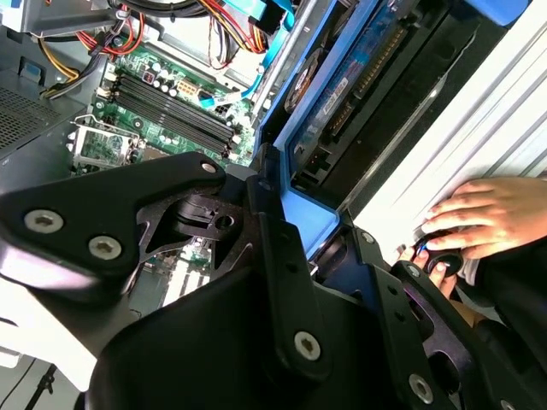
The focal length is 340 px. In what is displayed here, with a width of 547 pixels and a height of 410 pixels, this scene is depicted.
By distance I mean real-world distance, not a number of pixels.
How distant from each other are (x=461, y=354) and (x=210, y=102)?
28.5cm

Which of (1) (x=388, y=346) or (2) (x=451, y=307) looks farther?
(2) (x=451, y=307)

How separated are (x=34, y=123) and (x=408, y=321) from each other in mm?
357

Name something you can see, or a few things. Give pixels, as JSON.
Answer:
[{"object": "disk", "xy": [363, 69]}]

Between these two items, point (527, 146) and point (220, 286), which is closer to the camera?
point (220, 286)

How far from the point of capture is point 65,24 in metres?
0.238

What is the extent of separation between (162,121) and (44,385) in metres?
1.362

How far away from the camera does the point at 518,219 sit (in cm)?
40.1

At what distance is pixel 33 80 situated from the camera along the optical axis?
1.189 feet

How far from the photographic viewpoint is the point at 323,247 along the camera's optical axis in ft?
0.447

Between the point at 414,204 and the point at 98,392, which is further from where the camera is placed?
the point at 414,204

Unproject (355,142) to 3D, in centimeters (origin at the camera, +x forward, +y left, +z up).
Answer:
(13.2, -3.2, 2.4)

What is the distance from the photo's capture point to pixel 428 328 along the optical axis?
10.5cm

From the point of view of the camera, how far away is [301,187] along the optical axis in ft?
0.465

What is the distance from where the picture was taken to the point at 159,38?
340 mm

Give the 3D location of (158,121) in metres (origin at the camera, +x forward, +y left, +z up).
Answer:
(0.372, 0.125, 0.090)

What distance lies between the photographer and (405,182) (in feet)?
1.436

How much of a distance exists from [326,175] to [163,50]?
28.5 cm
